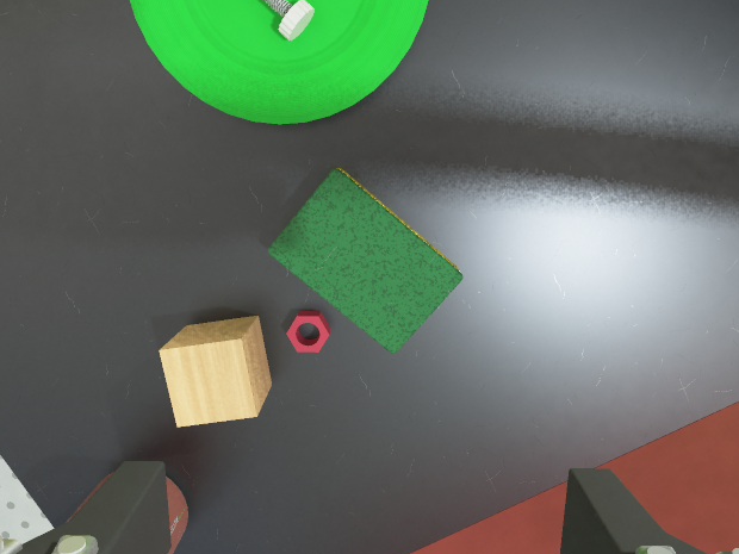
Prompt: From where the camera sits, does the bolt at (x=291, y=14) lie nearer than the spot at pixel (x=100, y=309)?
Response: Yep

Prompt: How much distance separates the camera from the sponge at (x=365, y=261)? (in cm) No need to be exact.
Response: About 37 centimeters

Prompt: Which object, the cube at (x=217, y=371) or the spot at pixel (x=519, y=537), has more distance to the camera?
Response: The spot at pixel (x=519, y=537)

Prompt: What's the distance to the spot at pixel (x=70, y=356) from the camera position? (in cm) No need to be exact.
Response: About 41 centimeters

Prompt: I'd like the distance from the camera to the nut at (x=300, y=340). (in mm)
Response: About 399 millimeters

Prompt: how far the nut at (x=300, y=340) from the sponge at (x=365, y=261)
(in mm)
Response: About 77 millimeters

